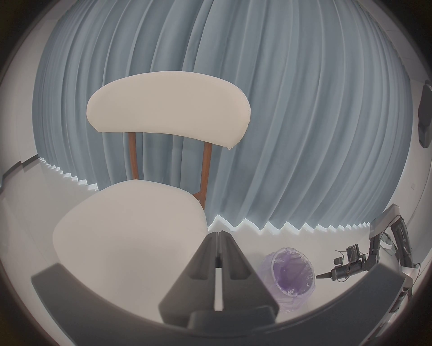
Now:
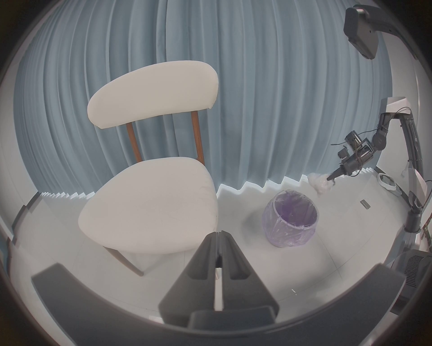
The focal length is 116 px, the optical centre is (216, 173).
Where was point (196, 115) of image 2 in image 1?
[210, 144]
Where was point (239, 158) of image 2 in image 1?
[245, 196]
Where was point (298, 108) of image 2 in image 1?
[320, 157]
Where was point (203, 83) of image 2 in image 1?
[230, 114]
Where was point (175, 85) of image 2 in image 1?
[194, 105]
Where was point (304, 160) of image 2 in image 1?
[310, 210]
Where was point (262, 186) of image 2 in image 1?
[260, 228]
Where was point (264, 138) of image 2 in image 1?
[277, 181]
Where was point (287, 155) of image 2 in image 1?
[295, 203]
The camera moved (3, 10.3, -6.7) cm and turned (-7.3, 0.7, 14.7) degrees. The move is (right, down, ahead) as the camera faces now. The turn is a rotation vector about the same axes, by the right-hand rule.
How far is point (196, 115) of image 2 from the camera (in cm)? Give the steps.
Match in image 1: (210, 144)
Lens distortion: too large to triangulate
Depth by eye ≈ 43.5 cm
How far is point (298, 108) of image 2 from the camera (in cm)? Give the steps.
Match in image 1: (320, 157)
Lens distortion: too large to triangulate
Depth by eye ≈ 57.9 cm
